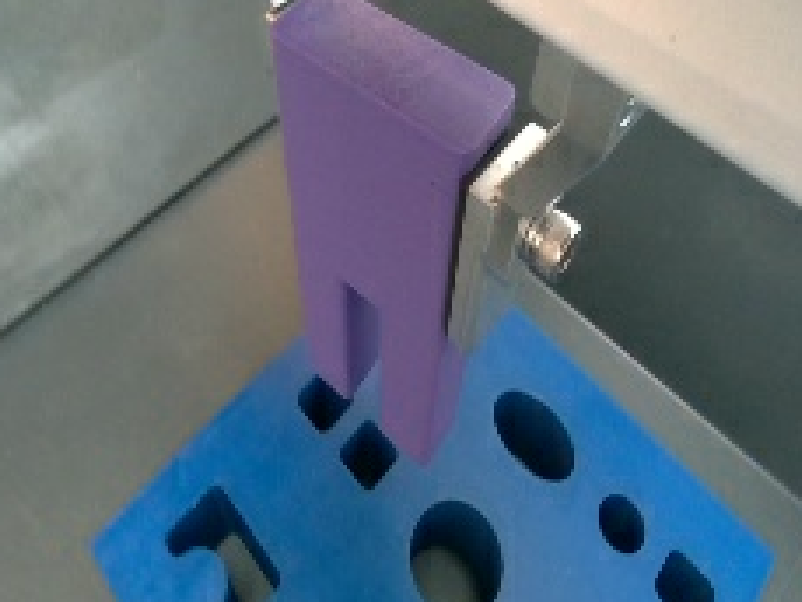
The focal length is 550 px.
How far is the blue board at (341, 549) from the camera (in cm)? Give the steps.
Physical size: about 31.2 cm
Endpoints: (96, 549), (765, 549)
Size in pixels = 765 - 96 = 669 px
Depth = focal length * physical size / size in pixels = 550 * 31.2 / 669 = 25.7 cm
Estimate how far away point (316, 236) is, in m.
0.151
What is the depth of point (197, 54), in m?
0.422
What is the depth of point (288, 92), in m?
0.127
